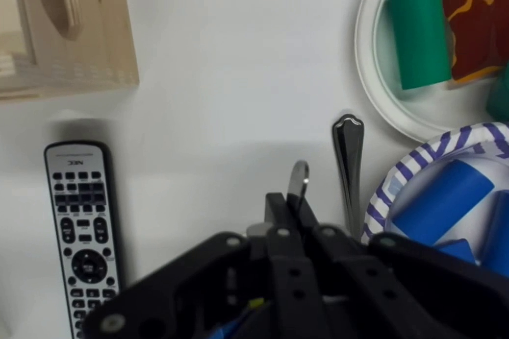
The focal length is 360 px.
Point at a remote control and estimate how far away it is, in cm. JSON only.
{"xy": [79, 170], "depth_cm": 26.5}
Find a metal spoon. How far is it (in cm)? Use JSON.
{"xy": [349, 125], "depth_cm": 26.0}
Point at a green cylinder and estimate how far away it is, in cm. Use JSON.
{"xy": [419, 21], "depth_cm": 22.1}
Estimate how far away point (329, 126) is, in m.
0.26
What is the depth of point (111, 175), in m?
0.28
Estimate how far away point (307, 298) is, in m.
0.09
